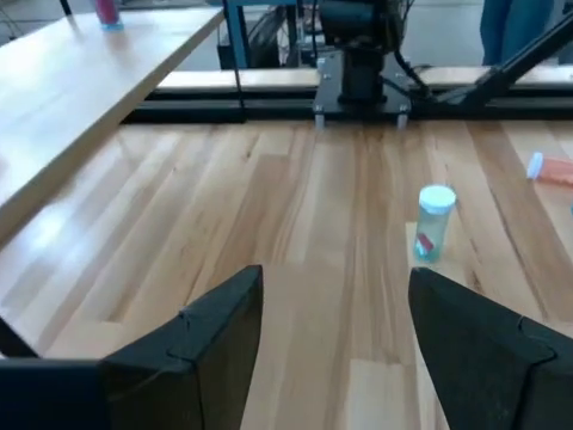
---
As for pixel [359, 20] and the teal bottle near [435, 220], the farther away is pixel [359, 20].
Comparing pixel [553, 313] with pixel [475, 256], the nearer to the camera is pixel [553, 313].
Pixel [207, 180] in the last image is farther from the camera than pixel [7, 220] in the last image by 25 centimeters.
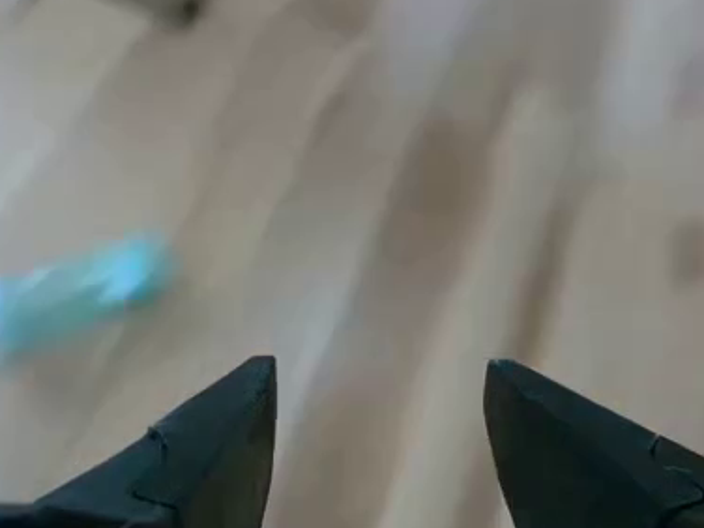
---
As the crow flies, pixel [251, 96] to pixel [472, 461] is 19 centimeters.
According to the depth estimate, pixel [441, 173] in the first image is 41 centimeters from the camera.
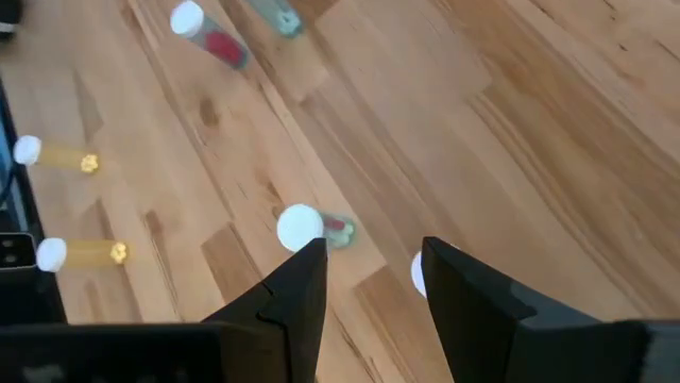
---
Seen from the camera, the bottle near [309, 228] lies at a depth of 19 centimeters.
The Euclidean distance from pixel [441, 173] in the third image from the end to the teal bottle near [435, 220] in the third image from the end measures 14 centimeters.
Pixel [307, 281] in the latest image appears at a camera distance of 7 centimeters.
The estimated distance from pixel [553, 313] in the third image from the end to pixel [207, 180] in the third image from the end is 35 centimeters.
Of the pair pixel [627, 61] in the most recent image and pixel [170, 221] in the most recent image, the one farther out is pixel [170, 221] in the most recent image.
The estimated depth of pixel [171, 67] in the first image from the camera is 33 centimeters.
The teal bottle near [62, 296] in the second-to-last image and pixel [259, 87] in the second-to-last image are 13 centimeters apart.
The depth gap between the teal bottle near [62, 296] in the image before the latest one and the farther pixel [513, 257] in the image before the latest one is 7 centimeters.
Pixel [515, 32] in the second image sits 34 centimeters from the camera.
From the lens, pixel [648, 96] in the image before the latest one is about 35 centimeters away.
